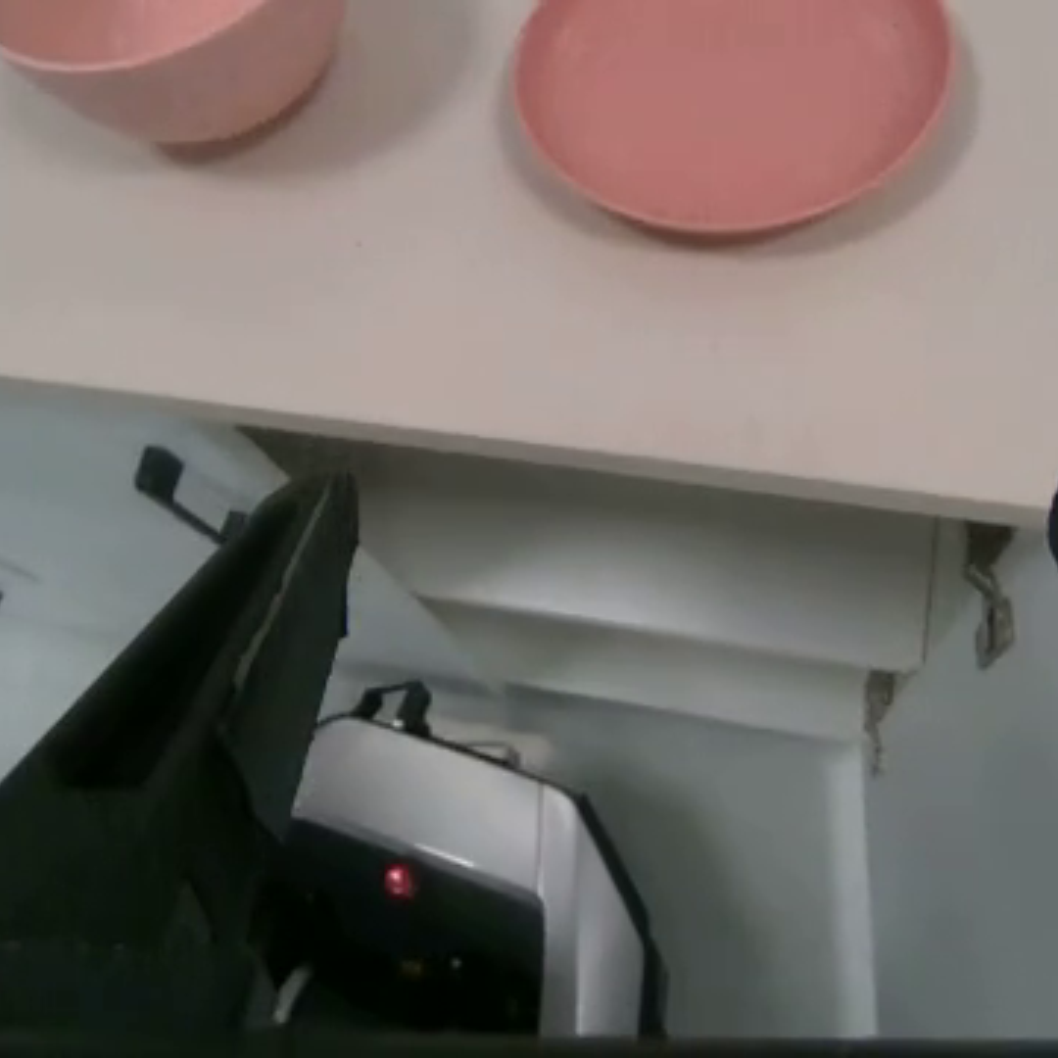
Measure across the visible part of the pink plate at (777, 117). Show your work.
Real size ≈ 16.3 cm
Edge pixels: (524, 117), (936, 117)
Size in pixels = 936 - 524 = 412 px
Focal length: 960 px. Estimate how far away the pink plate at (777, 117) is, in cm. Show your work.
Distance from the camera = focal length · real size / size in pixels = 960 · 16.3 / 412 = 38.0 cm
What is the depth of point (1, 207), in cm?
41.3
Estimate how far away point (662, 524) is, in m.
0.73
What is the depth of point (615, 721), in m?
1.06
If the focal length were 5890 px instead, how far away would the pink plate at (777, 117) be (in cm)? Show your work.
Distance from the camera = focal length · real size / size in pixels = 5890 · 16.3 / 412 = 233.0 cm
